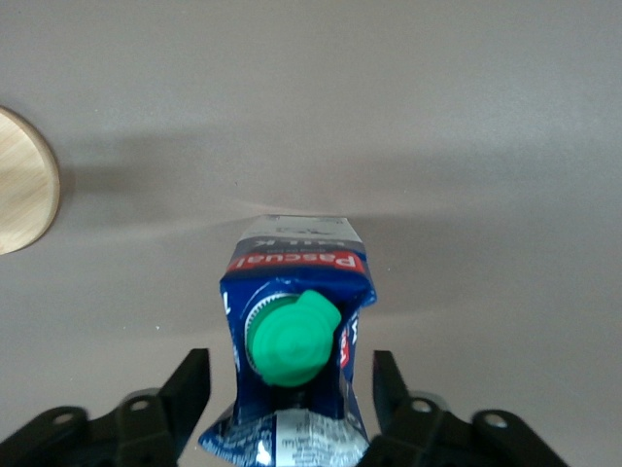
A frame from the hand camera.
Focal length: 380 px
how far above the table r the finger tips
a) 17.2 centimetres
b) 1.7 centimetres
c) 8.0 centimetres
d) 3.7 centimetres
a) 17.2 centimetres
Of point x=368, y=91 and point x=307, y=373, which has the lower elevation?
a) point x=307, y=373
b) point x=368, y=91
b) point x=368, y=91
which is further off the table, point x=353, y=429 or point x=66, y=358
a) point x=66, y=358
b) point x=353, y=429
b) point x=353, y=429
